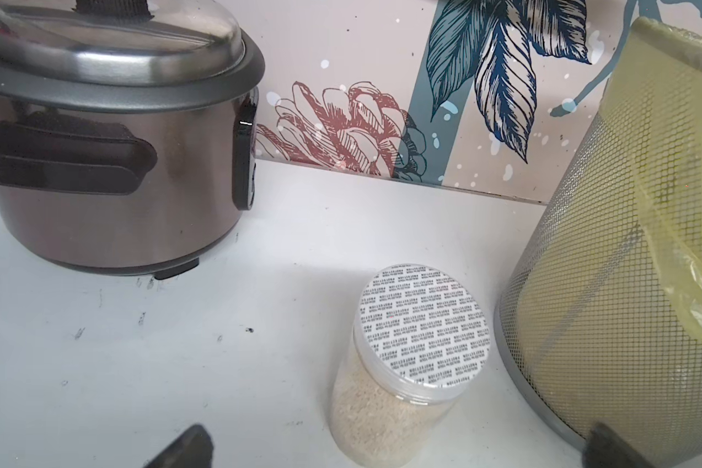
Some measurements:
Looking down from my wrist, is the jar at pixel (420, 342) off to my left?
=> Nope
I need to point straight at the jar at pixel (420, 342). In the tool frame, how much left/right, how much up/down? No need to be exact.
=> Right 0.02 m; down 0.06 m
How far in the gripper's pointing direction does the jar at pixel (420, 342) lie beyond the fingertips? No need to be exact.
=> Approx. 0.10 m
